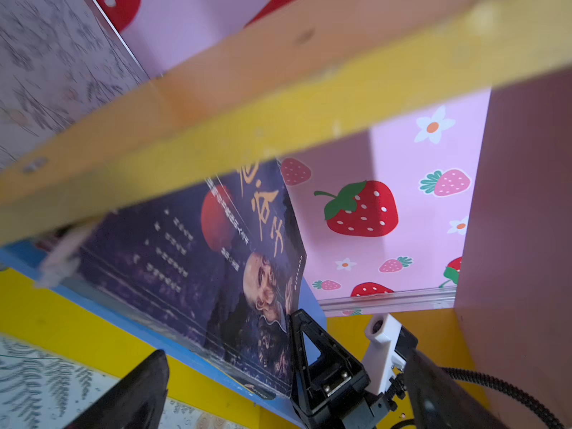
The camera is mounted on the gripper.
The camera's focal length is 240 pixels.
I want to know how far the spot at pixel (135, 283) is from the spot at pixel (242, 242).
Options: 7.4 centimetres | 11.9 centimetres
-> 7.4 centimetres
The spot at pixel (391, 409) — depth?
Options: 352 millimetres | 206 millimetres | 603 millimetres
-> 206 millimetres
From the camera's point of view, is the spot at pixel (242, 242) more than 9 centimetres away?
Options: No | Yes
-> Yes
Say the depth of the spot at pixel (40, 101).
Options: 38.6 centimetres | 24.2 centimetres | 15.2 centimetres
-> 24.2 centimetres
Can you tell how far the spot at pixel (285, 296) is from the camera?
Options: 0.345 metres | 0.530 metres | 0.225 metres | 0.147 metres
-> 0.225 metres
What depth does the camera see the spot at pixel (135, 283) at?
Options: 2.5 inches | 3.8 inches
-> 3.8 inches
